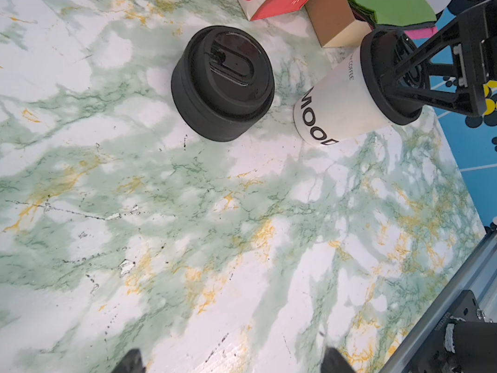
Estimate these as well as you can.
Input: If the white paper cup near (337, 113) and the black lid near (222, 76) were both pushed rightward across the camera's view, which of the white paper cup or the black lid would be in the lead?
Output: the white paper cup
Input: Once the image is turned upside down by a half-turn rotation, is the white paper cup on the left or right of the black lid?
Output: left
